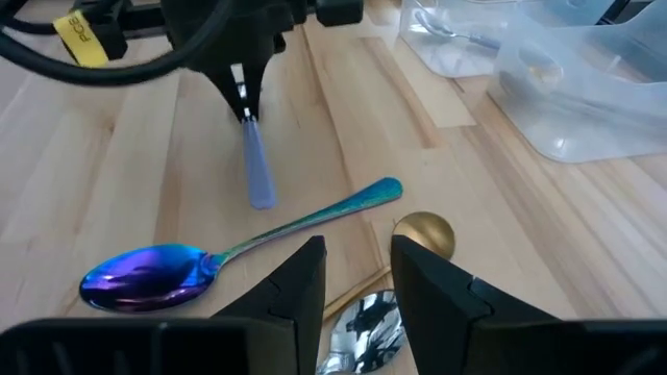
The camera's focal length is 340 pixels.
Query: Is the gold spoon at [424, 231] to the gripper's left or to its right?
Result: right
Query: Is the iridescent spoon at [208, 266] to the gripper's left or to its right?
Result: left
Query: Relative to the gripper's current aim, how far over and up or down is the silver bowl at [365, 325]? In m, please.
Result: right by 0.007, down by 0.077
Query: Along the direction of approach, how far does the iridescent spoon at [208, 266] lie ahead of the tips? In m, please.
Result: 0.074
Query: Along the gripper's pointing direction, would the silver bowl at [365, 325] lie beyond a 0.02 m advance? True or false?
Result: True.
